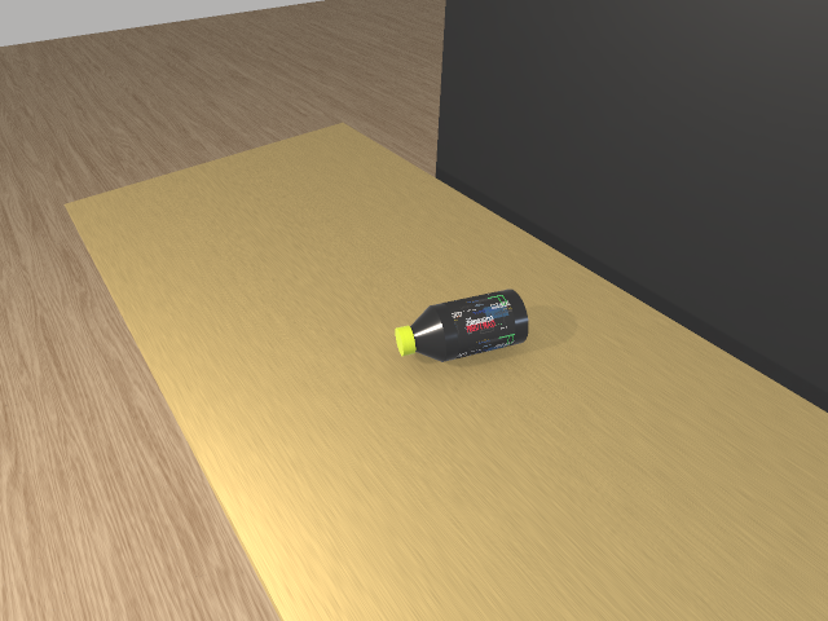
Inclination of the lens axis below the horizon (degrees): 45
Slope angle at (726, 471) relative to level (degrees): 0
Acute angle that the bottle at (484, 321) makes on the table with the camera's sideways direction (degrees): 18
